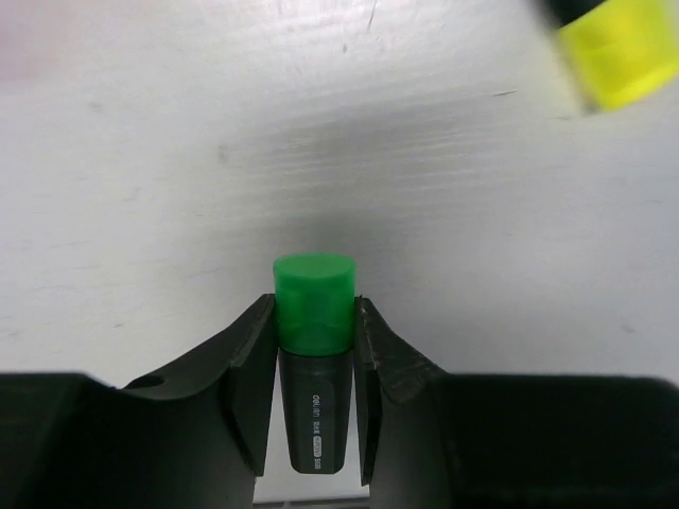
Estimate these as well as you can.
1. Across, is the green cap seen at <314, 281> bigger than 0.38 inches? (yes/no)
Yes
2. Camera-to-green cap seen at <314, 281> range, in inches?
4.8
3. Distance of the yellow cap seen at <621, 47> from the lens, in inches?
5.0
4. Could you tell me how far apart the yellow cap seen at <621, 47> and the green cap seen at <314, 281> really are, in inches?
4.7
